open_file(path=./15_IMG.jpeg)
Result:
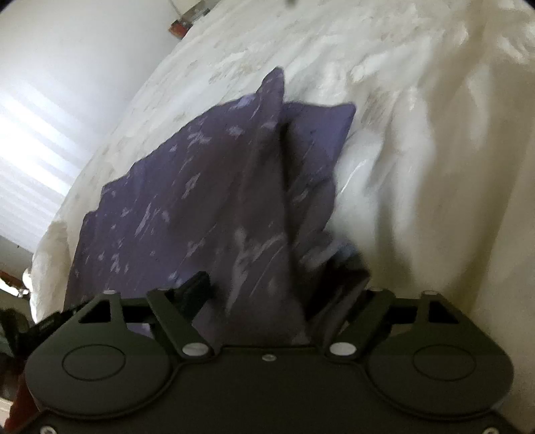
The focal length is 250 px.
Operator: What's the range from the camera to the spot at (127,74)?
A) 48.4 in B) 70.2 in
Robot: A
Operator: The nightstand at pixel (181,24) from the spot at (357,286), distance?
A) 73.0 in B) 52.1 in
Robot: A
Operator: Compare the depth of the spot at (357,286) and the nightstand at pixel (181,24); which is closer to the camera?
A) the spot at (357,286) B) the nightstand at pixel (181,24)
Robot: A
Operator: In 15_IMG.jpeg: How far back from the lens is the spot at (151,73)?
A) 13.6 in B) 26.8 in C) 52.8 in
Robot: C
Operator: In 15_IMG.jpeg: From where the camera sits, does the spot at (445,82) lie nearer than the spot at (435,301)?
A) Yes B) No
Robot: B
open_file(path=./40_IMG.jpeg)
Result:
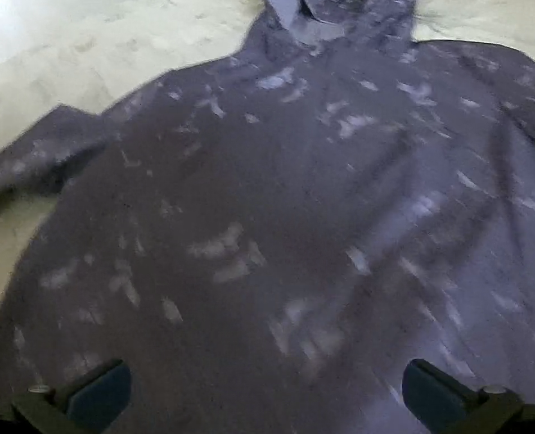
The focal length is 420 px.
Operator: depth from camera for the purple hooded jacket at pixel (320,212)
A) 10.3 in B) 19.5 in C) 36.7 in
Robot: A
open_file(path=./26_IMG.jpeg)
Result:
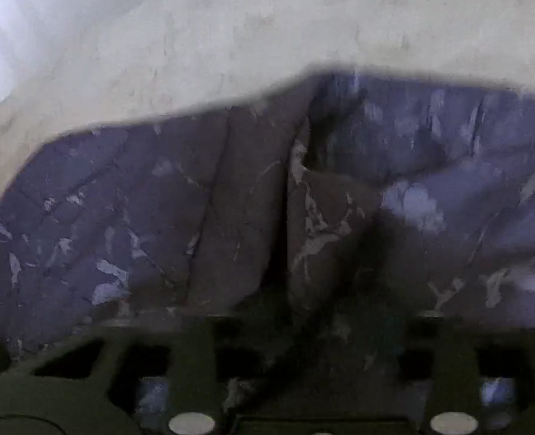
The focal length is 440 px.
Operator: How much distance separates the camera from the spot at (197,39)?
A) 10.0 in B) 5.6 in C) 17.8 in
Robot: C
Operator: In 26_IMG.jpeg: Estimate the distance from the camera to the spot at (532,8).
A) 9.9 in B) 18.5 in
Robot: A
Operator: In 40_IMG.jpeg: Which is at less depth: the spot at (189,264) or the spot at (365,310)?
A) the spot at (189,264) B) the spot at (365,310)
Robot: B
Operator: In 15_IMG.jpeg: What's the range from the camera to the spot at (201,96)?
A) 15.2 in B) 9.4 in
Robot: A
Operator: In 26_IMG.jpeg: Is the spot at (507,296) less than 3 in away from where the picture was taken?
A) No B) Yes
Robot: A
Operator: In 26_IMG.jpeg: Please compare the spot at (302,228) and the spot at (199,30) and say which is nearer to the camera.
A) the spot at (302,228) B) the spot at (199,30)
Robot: A
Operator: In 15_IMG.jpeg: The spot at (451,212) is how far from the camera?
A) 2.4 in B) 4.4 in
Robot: B
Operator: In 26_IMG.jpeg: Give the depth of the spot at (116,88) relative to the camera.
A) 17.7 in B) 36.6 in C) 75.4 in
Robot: A
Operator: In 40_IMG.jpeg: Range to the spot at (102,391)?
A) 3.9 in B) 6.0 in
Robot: A
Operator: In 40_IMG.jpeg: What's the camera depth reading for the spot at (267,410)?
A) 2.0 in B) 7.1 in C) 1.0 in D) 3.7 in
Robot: B
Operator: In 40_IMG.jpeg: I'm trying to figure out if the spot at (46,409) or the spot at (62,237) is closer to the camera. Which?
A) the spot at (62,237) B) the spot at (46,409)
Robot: B
